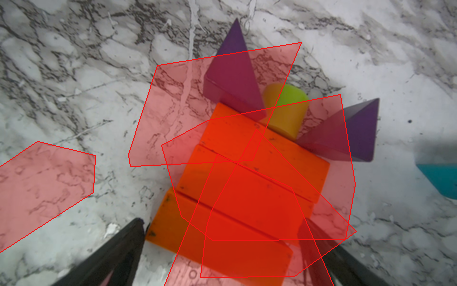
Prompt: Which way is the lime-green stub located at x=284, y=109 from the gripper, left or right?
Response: right

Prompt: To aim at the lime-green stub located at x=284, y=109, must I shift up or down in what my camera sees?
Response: up

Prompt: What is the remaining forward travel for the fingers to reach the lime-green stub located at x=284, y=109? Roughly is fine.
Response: 4 centimetres

